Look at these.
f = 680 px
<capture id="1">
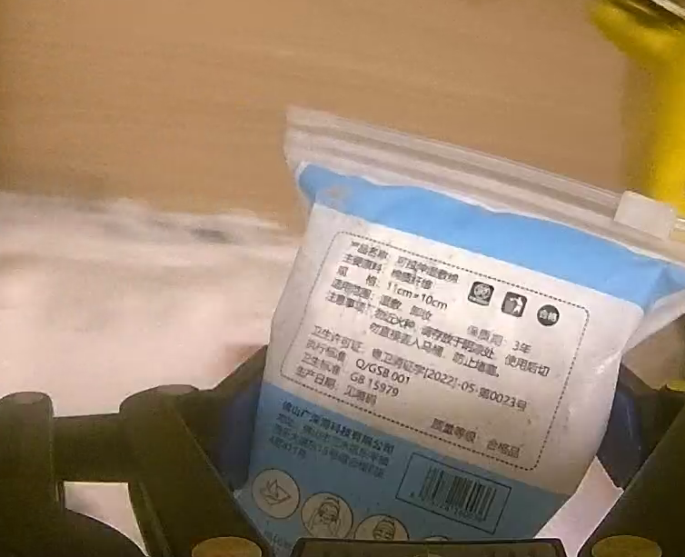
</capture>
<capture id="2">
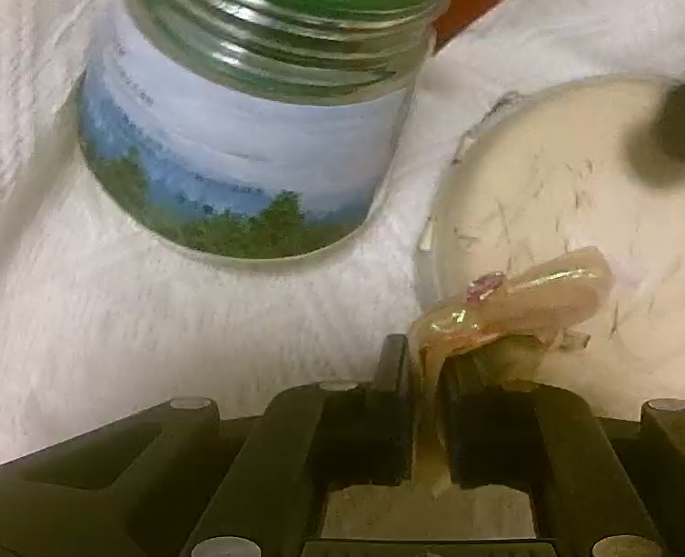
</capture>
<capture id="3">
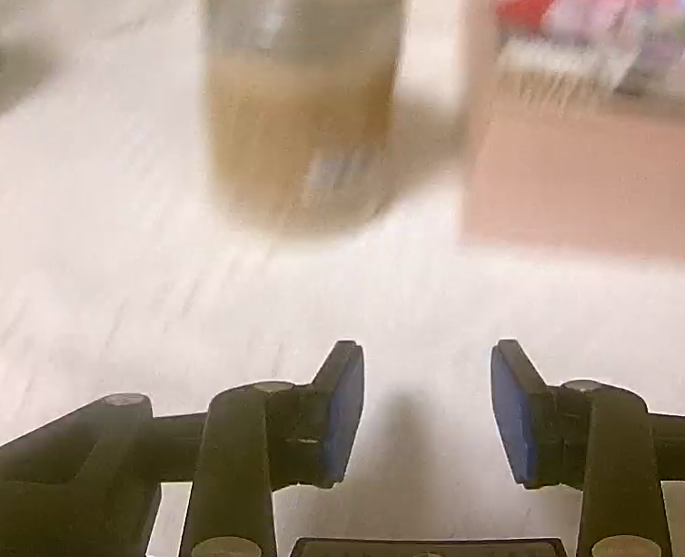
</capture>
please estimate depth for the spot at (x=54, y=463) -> about 0.080 m
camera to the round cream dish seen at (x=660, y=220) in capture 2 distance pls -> about 0.142 m
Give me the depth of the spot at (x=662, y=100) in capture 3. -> about 0.236 m
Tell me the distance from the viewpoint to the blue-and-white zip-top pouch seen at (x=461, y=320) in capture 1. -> about 0.112 m
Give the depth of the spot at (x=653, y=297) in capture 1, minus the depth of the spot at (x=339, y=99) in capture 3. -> -0.112 m
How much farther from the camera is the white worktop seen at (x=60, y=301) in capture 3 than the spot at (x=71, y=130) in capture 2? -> 0.064 m
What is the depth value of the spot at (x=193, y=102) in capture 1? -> about 0.343 m
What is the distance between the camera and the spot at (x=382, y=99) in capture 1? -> about 0.369 m
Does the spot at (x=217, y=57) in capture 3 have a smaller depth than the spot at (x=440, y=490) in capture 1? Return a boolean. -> false
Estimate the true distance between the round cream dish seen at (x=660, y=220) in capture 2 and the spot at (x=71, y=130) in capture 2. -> about 0.142 m
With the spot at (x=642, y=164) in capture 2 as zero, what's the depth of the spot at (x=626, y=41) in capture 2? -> about 0.132 m
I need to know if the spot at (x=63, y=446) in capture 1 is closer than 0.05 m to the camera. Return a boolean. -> false
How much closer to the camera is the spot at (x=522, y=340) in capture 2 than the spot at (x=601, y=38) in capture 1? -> 0.240 m
